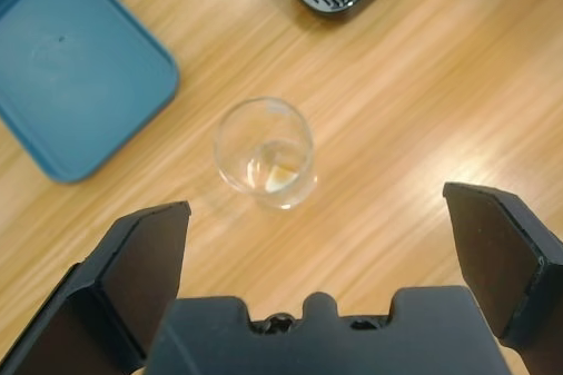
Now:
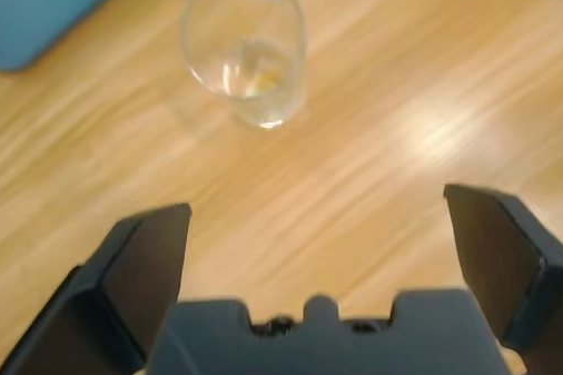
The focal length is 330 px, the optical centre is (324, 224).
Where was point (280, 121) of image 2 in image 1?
[298, 202]
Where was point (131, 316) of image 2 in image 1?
on the gripper
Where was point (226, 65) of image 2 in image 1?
[249, 162]
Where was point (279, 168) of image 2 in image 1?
[299, 242]
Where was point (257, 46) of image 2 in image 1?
[274, 143]
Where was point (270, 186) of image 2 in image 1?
[292, 258]
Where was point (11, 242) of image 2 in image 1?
hidden
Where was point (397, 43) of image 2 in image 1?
[391, 128]
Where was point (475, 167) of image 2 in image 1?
hidden
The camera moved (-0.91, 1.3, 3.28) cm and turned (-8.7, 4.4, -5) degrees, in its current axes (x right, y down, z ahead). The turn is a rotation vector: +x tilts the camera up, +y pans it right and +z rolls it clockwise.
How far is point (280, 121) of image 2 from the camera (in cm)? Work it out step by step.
Match in image 1: (298, 202)
Lens distortion: small
Without the rotation = (298, 202) rotated by (8.7, -4.4, 5) degrees = (276, 147)
Parallax in y = 147 − 121 = 26 px
Pixels from centre = 147 − 224 = -77 px
Depth = (focal length × move down − pixels from centre × move ahead) ÷ parallax = (330 × 1.3 − (-77) × 3.28) ÷ 26 = (429 − (-252.56)) ÷ 26 = 681.56 ÷ 26 = 26.2 cm
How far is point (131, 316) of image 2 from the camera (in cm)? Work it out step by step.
Match in image 1: it moves with the camera, so can't triangulate
Depth ≈ 8.1 cm
